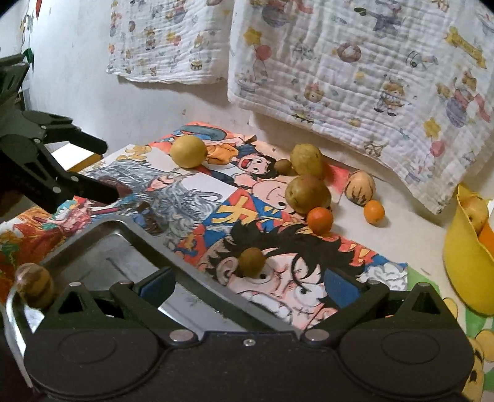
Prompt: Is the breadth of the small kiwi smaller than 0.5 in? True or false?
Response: False

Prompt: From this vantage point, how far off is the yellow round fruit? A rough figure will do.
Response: 14 in

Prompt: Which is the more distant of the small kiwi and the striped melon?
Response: The striped melon

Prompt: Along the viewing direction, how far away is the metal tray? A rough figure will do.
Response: 9 in

